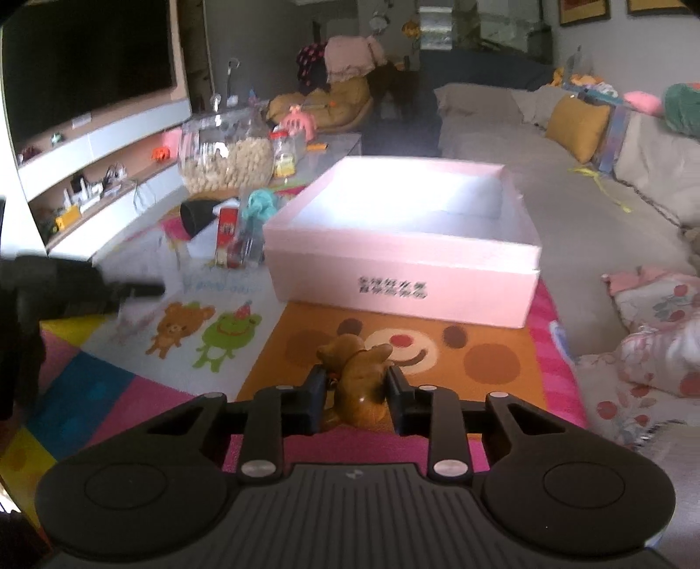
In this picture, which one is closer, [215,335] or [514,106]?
[215,335]

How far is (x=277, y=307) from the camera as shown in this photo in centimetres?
26.5

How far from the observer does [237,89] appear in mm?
2992

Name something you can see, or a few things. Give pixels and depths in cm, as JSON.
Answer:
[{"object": "open pink box", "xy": [403, 245], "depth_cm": 20.9}, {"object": "beige sofa", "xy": [569, 193], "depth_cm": 64.4}, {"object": "colourful cartoon play mat", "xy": [210, 337], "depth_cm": 24.1}, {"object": "small brown animal figurine", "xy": [361, 372], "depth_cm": 12.6}]

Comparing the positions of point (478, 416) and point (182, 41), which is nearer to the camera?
point (478, 416)

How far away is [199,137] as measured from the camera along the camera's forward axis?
71.3 cm

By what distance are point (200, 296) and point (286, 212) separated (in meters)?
0.116

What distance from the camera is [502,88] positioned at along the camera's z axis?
161.2 centimetres

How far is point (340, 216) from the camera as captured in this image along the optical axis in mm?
367

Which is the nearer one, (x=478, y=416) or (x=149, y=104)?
(x=478, y=416)

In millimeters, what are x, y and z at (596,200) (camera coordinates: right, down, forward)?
(584, -230, 604)

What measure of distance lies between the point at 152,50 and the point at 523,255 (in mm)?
3020

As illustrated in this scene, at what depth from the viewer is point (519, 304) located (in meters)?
0.208

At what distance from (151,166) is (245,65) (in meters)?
1.810

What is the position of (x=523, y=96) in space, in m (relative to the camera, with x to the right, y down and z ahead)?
(1.052, -1.242, 1.553)

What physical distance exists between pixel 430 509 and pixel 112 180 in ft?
9.121

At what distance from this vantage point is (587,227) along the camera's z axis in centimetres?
50.0

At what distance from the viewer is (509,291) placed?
205 mm
